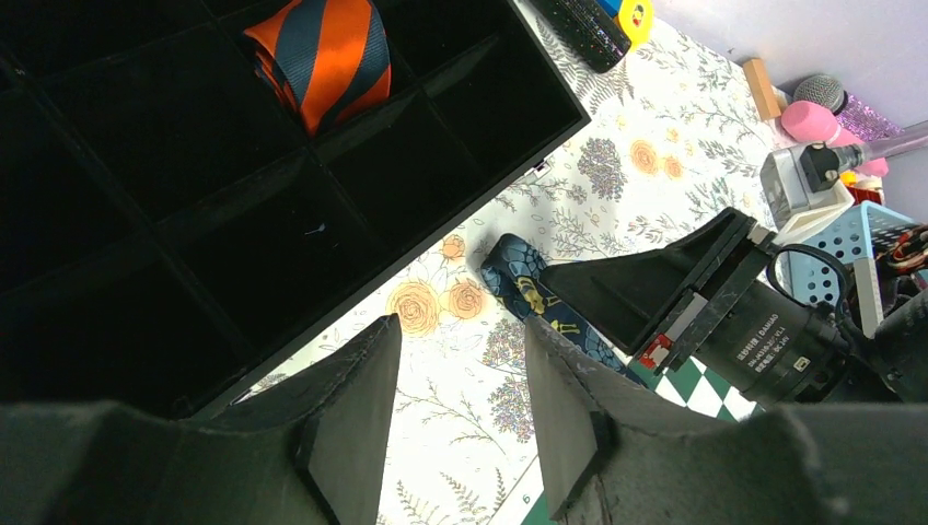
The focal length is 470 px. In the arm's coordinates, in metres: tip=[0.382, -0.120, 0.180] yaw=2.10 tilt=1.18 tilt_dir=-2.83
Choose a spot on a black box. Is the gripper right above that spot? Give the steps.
Black box: at (204, 230)
Where the gripper would land: (339, 355)
Gap right in the picture ≈ -0.079 m
Gap up in the picture ≈ 0.055 m
Picture right, in the arm's axes = (cos(yaw), sin(yaw)) = (cos(2.10), sin(2.10)) = (-0.505, 0.863)
Picture up, in the arm's axes = (-sin(yaw), cos(yaw)) = (-0.863, -0.505)
Move = gap right · picture right + gap up · picture up = -0.079 · (-0.505, 0.863) + 0.055 · (-0.863, -0.505) = (-0.008, -0.096) m
Goal = tip + move = (0.382, -0.120) + (-0.008, -0.096) = (0.374, -0.216) m
Length of the move = √((-0.008)² + (-0.096)²) = 0.096 m
Lined up (within 0.02 m)? 0.096 ≥ 0.02, so no
